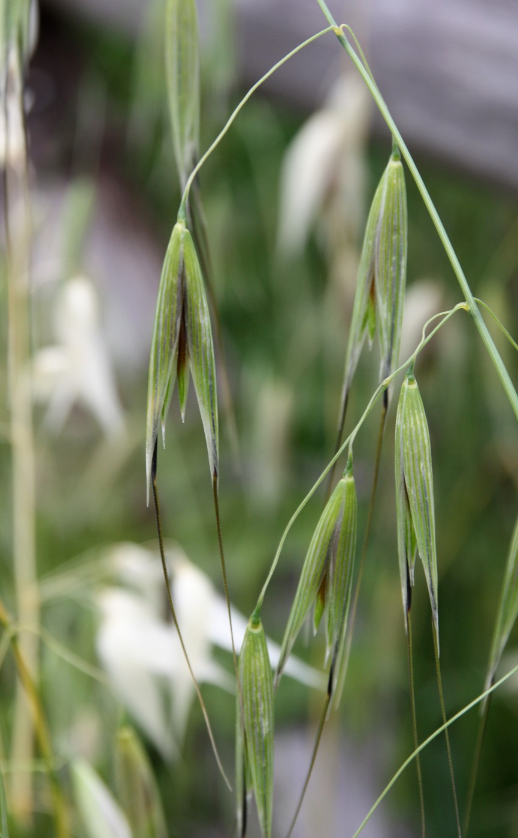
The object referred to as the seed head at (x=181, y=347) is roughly 2.3 cm long.
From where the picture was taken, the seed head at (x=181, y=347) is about 9.6 cm away.
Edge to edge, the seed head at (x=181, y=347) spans 0.5 cm.
